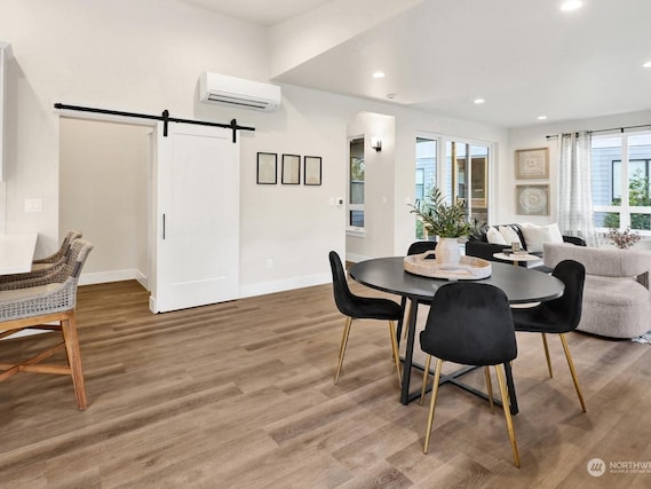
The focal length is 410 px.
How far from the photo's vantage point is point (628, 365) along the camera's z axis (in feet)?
9.98

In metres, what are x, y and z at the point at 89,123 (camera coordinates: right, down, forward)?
(-3.19, -1.64, 5.42)

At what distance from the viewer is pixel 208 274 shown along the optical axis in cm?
452

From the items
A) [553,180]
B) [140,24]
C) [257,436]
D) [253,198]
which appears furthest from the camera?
[553,180]

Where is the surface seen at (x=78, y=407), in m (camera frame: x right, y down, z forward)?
(-1.41, 0.93, 2.28)

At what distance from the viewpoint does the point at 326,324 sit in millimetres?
3895

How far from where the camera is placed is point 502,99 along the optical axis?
20.3 feet

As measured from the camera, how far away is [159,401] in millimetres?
2400

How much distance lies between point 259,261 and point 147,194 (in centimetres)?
179

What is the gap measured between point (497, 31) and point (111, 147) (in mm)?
4959

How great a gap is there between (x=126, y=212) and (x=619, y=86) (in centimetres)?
688

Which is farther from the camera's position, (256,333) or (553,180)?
(553,180)

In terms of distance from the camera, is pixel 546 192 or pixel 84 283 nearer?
pixel 84 283

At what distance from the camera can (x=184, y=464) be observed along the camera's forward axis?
1.84 metres

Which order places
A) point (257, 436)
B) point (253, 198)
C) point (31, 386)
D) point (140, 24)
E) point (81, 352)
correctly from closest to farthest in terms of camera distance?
point (257, 436)
point (31, 386)
point (81, 352)
point (140, 24)
point (253, 198)

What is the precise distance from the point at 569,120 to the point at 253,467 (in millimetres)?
8380

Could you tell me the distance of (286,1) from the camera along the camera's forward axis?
161 inches

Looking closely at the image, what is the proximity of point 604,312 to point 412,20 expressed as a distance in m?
2.90

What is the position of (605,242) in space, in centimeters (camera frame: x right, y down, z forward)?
(499, -4, 748)

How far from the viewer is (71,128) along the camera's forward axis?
17.4ft

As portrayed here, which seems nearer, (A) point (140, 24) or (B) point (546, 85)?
(A) point (140, 24)

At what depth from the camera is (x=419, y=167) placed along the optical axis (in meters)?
7.41

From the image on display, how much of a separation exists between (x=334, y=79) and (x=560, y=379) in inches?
149
